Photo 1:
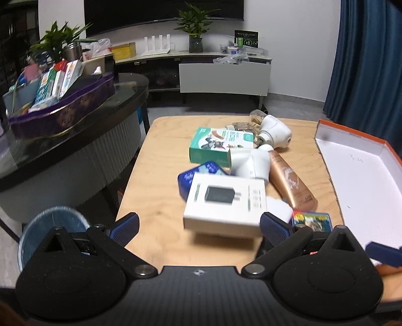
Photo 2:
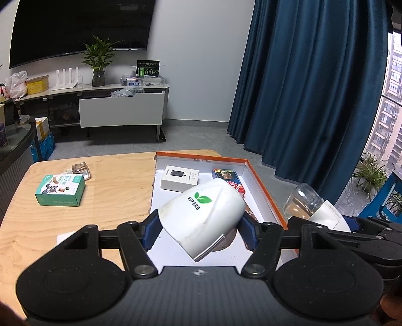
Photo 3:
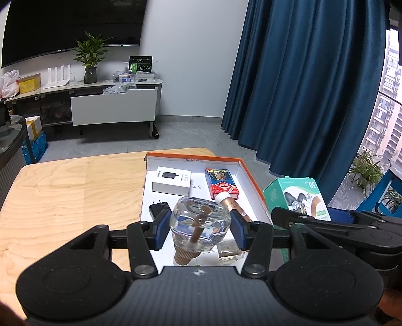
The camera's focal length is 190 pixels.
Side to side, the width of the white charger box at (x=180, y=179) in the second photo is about 0.08 m.
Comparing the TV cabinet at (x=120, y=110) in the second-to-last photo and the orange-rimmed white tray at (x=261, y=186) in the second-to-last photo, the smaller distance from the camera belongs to the orange-rimmed white tray.
